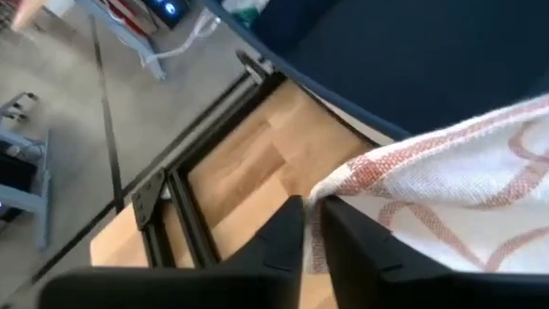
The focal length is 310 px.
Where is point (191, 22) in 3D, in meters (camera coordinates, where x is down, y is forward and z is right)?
(-0.961, 2.221, -0.602)

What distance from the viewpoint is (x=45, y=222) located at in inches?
80.99

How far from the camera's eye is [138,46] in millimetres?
2115

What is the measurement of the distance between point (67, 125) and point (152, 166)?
1415mm

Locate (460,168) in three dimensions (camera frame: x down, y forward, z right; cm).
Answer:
(0.5, 10.5, 6.4)

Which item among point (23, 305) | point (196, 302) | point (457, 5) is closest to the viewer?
point (196, 302)

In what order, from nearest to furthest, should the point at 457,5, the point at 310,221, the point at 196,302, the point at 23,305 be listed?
the point at 196,302
the point at 310,221
the point at 457,5
the point at 23,305

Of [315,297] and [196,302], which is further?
[315,297]

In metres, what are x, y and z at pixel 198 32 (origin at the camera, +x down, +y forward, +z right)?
(-0.838, 2.102, -0.524)

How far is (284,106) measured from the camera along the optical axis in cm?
36.5

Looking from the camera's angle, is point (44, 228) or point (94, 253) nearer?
point (94, 253)

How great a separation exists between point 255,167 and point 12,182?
113.93 inches

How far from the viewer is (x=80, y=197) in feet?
6.456

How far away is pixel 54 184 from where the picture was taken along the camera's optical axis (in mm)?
2239

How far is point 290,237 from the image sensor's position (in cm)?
7.2

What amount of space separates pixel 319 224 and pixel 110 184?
6.641 feet

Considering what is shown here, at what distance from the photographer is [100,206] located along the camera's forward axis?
1806 mm

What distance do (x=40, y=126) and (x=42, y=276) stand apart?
172.4cm

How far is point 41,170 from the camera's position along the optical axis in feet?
7.947

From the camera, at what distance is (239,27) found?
0.706 ft

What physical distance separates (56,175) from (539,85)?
9.092ft

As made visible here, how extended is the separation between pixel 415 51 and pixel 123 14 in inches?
101.10

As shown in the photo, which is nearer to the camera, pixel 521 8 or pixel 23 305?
pixel 521 8
